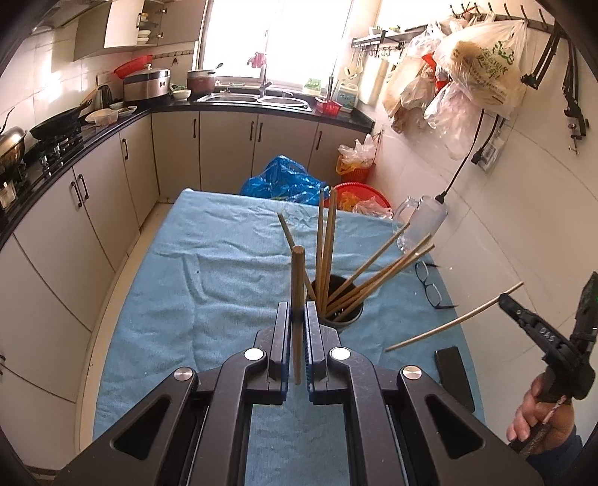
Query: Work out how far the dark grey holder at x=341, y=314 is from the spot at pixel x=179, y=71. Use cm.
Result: Looks like 201.6 centimeters.
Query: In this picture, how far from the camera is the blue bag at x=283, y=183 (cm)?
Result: I'd say 90.8 centimeters.
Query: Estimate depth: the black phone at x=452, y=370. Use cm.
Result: It's 33.1 centimeters away.
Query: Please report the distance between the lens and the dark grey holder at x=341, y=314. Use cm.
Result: 31.3 centimeters or so.
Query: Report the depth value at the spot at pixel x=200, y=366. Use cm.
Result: Its depth is about 28.1 centimeters.
